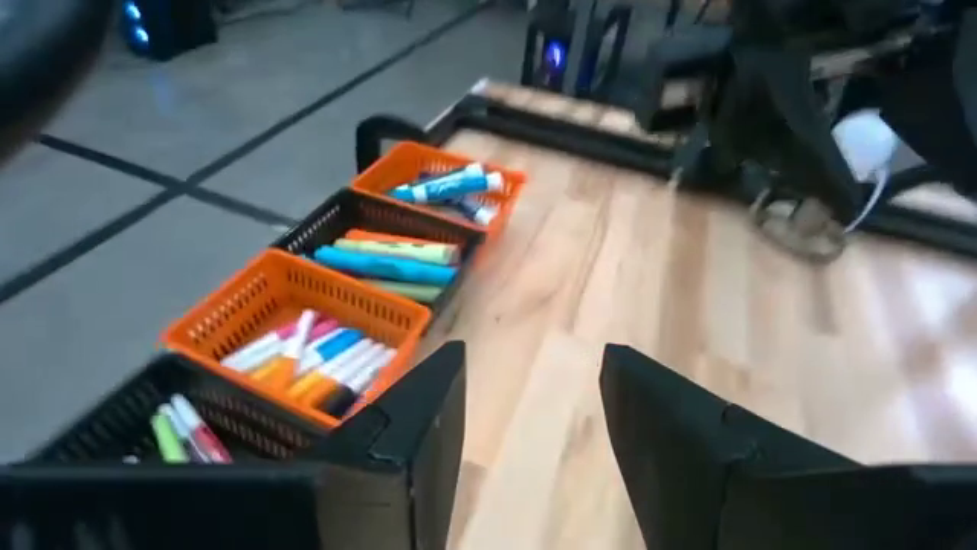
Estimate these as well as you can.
lateral correction for the blue marker seen at (374, 266): 11.2cm to the left
forward gripper travel left to the blue marker seen at (374, 266): 30.6cm
